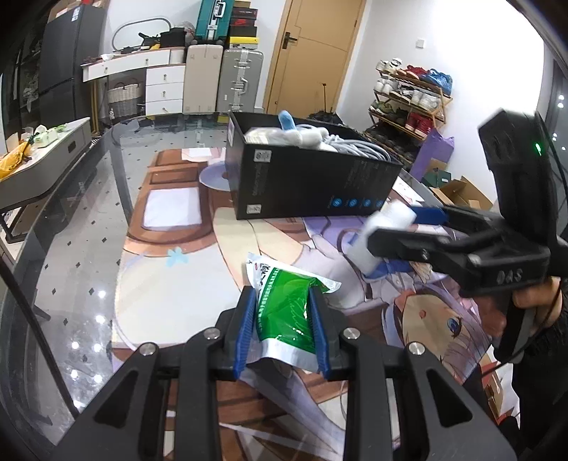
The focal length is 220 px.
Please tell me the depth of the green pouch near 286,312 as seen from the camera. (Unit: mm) Somewhere near 108 millimeters.
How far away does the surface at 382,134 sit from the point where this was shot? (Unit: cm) Looks like 161.5 centimeters.
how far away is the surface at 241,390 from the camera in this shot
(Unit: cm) Somewhere near 9.7 centimeters.
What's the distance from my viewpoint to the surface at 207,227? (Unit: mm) Estimated at 184 millimeters.
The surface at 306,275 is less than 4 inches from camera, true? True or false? false
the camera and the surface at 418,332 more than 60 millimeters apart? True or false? true
